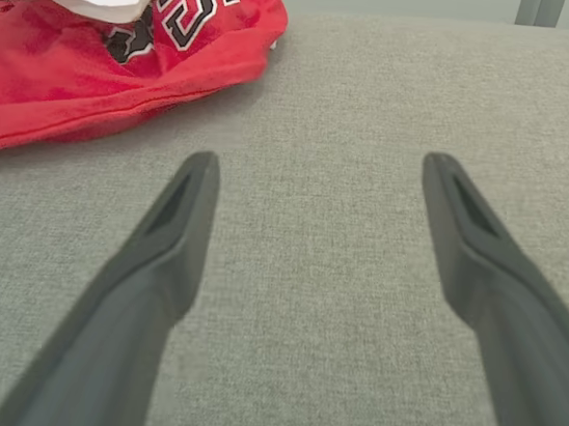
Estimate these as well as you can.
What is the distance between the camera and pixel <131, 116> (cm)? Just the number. 26.1
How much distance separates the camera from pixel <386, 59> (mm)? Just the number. 359
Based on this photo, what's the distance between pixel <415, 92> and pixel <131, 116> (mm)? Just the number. 178
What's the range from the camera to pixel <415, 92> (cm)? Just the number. 32.4
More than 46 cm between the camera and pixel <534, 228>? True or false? false
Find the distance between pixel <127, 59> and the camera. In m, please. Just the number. 0.314
